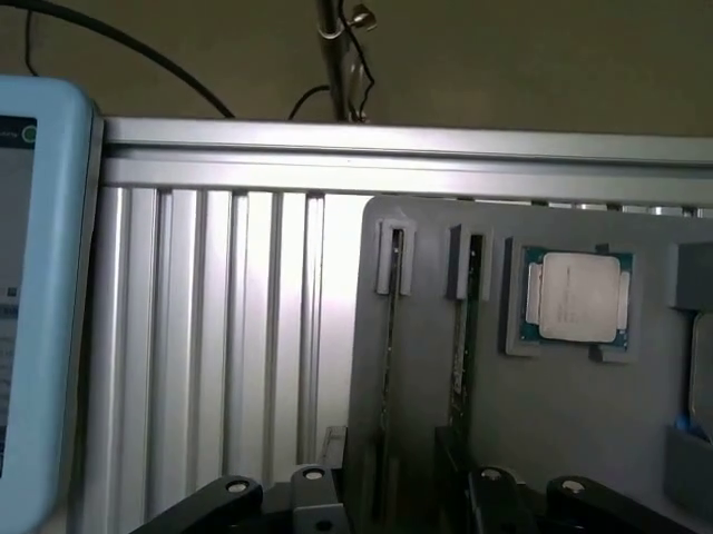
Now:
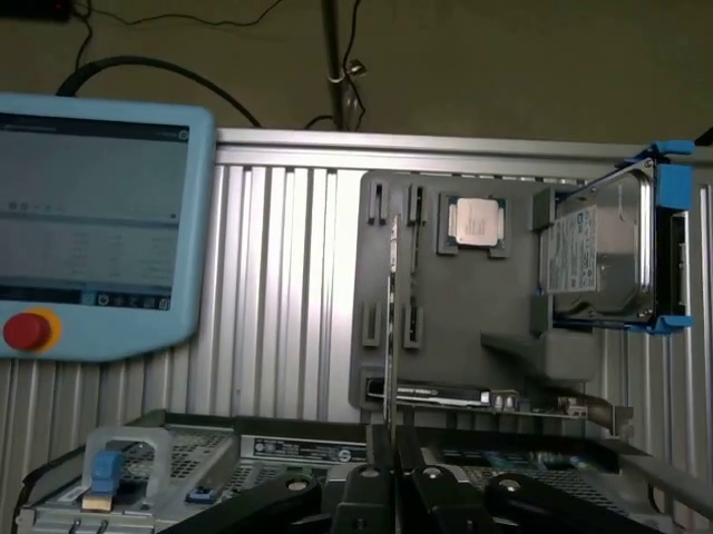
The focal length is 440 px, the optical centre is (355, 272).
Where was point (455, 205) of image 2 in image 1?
[538, 265]
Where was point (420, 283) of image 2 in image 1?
[472, 406]
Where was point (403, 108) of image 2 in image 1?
[419, 75]
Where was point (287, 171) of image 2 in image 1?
[236, 197]
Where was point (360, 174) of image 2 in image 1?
[364, 200]
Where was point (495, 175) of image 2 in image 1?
[608, 203]
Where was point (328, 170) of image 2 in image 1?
[308, 194]
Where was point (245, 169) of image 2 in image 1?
[160, 194]
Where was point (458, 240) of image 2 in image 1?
[543, 332]
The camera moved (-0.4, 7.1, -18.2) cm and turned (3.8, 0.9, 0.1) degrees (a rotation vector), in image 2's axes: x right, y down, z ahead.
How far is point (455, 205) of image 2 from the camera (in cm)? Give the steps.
Match in image 1: (538, 265)
Lens distortion: small
Corrected for the turn = (538, 265) rotated by (-3.8, -0.9, -0.1) degrees = (530, 294)
Disparity in y = 294 − 205 = 89 px
Pixels from centre = 294 − 272 = 22 px
Depth = (focal length × move down − pixels from centre × move ahead) / disparity = (440 × 7.1 − 22 × (-18.2)) / 89 = (3124 − (-400.4)) / 89 = 3524.4 / 89 = 39.6 cm
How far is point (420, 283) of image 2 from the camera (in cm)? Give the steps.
Match in image 1: (472, 406)
Lens distortion: small
Corrected for the turn = (472, 406) rotated by (-3.8, -0.9, -0.1) degrees = (467, 438)
Disparity in y = 438 − 283 = 155 px
Pixels from centre = 438 − 272 = 166 px
Depth = (focal length × move down − pixels from centre × move ahead) / disparity = (440 × 7.1 − 166 × (-18.2)) / 155 = (3124 − (-3021.2)) / 155 = 6145.2 / 155 = 39.6 cm
